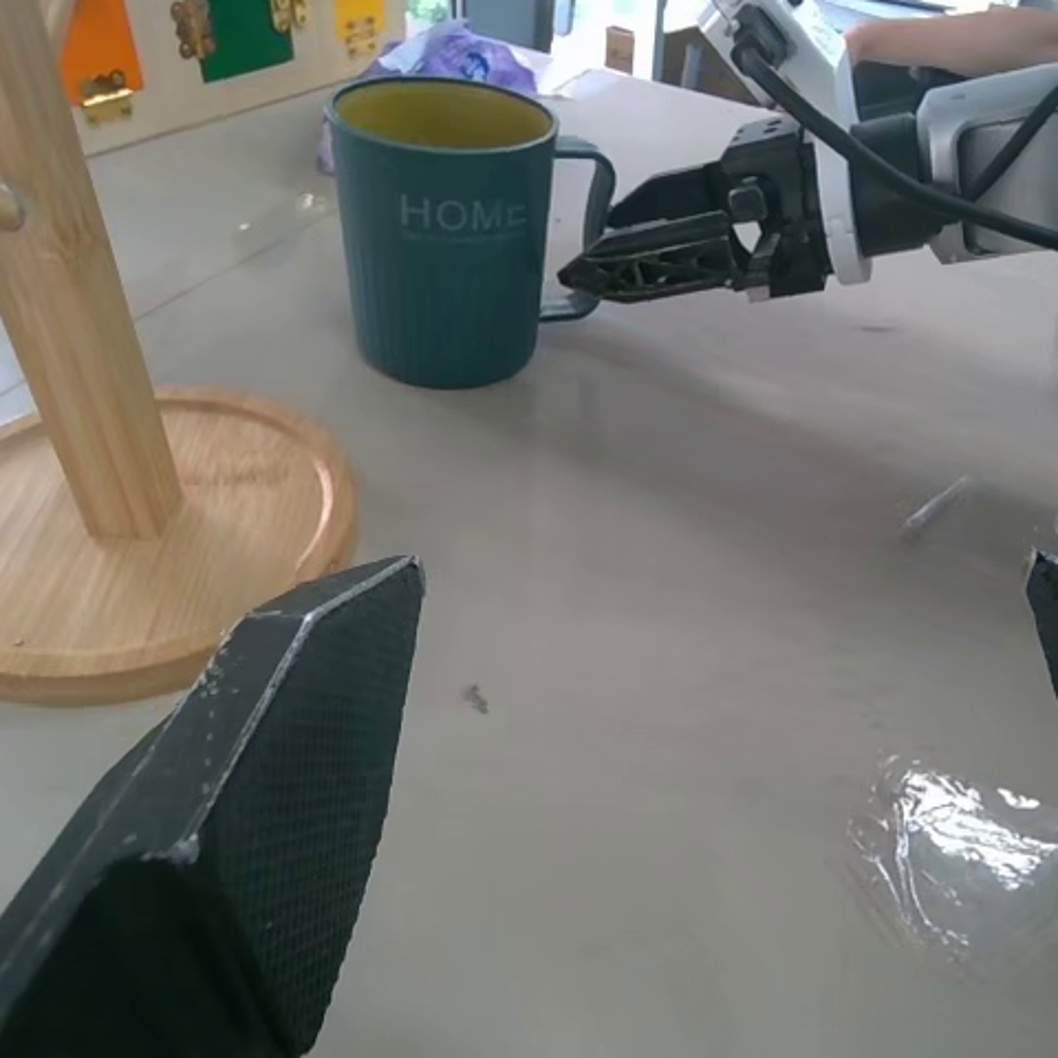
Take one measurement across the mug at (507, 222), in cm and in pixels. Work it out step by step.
True span ~ 9.5 cm
Edges: (345, 243), (608, 210)
Span in pixels = sqrt((608 - 345)**2 + (243 - 210)**2) = 265 px
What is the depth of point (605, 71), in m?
0.659
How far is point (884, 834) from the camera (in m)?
0.212
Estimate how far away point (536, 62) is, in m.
0.613
